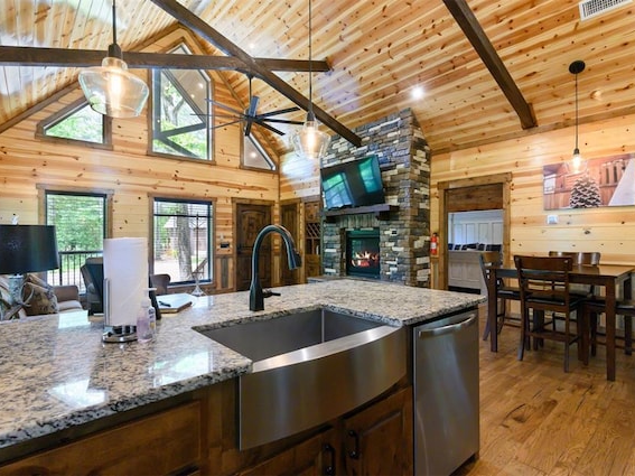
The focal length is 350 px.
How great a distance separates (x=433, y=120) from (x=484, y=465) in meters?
4.55

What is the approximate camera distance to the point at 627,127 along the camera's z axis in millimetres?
3866

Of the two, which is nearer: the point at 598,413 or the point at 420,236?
the point at 598,413

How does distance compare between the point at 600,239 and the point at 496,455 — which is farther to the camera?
the point at 600,239

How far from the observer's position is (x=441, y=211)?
554cm

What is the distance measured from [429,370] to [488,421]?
118 cm

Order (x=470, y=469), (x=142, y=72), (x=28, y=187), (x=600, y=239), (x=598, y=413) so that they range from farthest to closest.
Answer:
(x=142, y=72) > (x=28, y=187) > (x=600, y=239) > (x=598, y=413) > (x=470, y=469)

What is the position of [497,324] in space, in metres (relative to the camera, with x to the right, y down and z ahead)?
(1.93, 0.92, 3.70)

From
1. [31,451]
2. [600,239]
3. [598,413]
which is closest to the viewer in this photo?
[31,451]

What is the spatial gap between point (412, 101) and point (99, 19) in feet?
13.2

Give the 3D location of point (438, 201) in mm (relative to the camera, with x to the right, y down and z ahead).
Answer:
(1947, -597, 5563)

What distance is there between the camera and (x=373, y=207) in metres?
5.51

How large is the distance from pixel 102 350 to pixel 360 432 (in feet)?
2.92

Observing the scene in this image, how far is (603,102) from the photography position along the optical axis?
3953 mm

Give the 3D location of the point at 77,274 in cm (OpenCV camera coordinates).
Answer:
(-378, 58, 547)

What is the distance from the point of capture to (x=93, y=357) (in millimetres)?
997

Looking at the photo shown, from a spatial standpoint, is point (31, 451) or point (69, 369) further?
point (69, 369)

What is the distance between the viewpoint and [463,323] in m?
1.70

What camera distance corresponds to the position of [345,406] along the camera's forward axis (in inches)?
44.8

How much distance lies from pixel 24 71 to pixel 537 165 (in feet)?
20.6

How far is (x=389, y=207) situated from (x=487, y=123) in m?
1.78

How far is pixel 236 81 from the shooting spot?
6.69 m

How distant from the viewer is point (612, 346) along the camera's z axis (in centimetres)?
285
